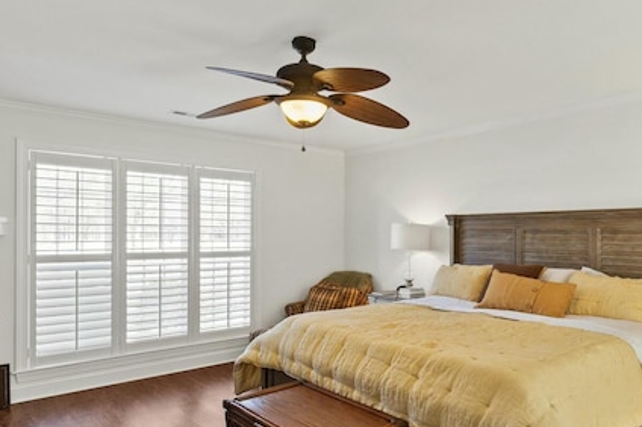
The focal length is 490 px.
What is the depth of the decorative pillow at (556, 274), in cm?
399.0
